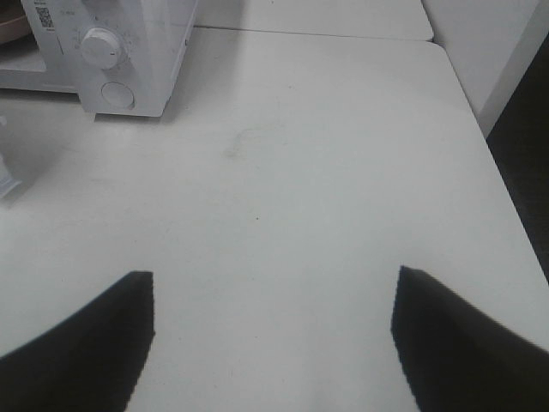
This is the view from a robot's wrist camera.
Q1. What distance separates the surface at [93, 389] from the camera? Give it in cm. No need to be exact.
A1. Around 8 cm.

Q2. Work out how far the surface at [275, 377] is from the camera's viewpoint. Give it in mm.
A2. Around 340 mm.

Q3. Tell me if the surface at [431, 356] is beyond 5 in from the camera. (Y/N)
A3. N.

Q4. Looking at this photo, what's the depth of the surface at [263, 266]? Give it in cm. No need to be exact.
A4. Around 40 cm.

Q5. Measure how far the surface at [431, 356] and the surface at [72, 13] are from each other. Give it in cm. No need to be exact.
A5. Around 45 cm.

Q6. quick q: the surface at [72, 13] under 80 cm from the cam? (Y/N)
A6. Y.

